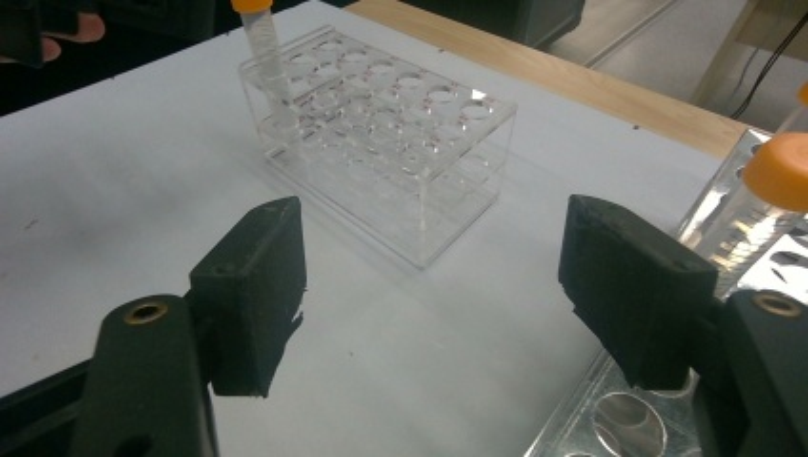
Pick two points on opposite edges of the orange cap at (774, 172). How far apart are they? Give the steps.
Actual size ≈ 1.8 cm
Edge pixels: (774, 138), (774, 204)
Size in the image = 204 - 138 = 66 px
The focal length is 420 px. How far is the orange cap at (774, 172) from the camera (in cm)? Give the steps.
Depth = focal length × actual size / size in the image = 420 × 1.8 / 66 = 11.5 cm
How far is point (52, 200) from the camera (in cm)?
28.2
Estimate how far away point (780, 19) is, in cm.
108.4
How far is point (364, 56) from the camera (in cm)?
26.9
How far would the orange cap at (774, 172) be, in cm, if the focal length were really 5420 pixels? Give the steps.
Depth = focal length × actual size / size in the image = 5420 × 1.8 / 66 = 147.8 cm
